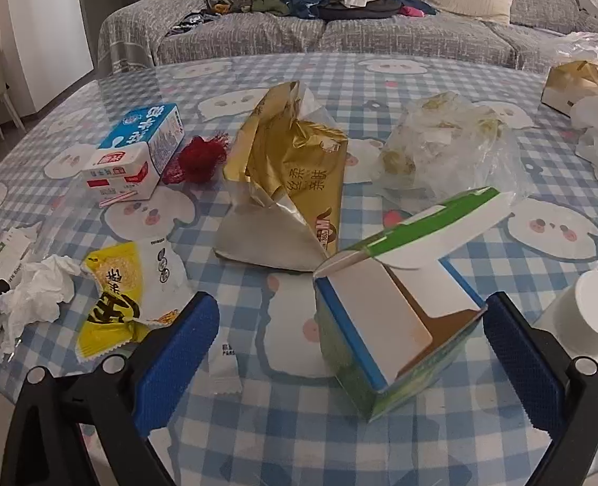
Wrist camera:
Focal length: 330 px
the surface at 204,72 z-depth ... 48.2 centimeters
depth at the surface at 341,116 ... 33.6 centimeters
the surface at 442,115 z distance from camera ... 22.5 centimeters
